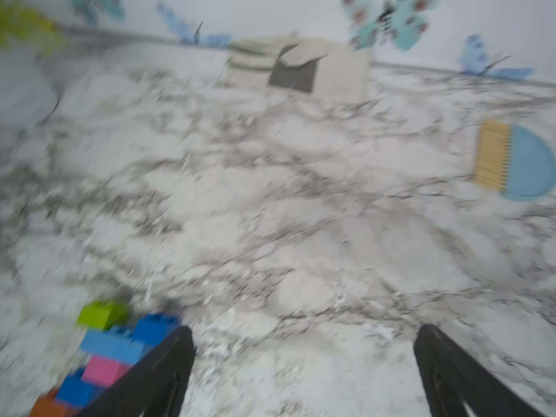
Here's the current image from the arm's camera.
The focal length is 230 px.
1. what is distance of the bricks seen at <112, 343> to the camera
9.8 inches
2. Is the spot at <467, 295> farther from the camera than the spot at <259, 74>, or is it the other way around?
The spot at <259, 74>
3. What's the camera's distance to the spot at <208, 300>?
11.3 inches
